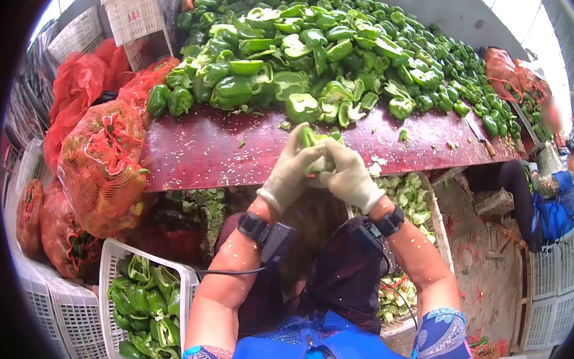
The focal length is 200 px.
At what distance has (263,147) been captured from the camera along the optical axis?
52.4 cm

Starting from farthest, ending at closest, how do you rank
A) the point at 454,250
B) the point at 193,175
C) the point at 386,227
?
the point at 454,250 → the point at 193,175 → the point at 386,227

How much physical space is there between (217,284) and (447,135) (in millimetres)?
888

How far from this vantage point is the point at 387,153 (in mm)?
537

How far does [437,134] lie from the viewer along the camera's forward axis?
0.600m

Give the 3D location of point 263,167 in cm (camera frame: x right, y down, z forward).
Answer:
(-5.9, -3.0, 49.7)

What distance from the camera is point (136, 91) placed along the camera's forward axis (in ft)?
1.777

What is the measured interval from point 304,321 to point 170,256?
616 millimetres

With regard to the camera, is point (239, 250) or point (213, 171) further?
point (213, 171)

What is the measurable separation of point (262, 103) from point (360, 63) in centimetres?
37.5

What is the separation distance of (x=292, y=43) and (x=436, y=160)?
23.92 inches

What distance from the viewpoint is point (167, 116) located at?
55.4 cm

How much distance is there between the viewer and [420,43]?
66.3cm

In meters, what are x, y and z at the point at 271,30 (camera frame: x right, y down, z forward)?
(-0.066, -0.483, 0.522)

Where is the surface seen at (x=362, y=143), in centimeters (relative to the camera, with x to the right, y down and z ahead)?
(21.8, -10.4, 54.7)

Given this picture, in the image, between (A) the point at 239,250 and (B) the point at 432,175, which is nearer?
(A) the point at 239,250

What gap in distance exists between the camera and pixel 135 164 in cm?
43.6

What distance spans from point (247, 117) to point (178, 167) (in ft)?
0.801

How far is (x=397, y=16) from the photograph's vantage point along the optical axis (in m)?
0.638

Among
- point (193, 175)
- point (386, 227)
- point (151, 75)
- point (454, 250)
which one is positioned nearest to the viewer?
point (386, 227)

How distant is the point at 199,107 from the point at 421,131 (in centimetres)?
77.3

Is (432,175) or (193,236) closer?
(193,236)

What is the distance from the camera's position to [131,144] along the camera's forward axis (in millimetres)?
465
